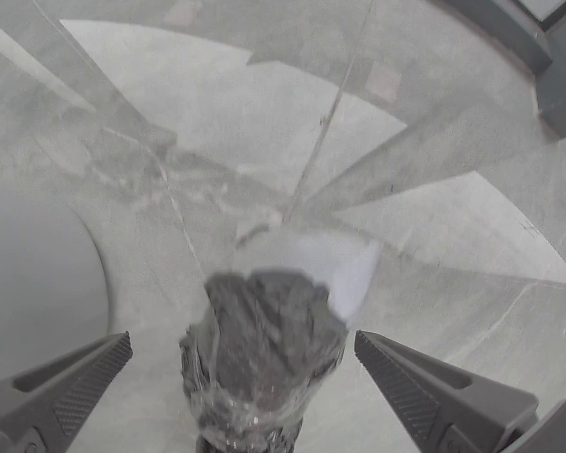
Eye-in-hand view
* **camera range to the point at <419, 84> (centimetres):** 16.0
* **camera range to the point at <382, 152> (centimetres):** 15.6
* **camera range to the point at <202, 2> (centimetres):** 13.3
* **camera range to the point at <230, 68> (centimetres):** 13.9
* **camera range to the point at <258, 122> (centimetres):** 14.3
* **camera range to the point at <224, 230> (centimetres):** 14.4
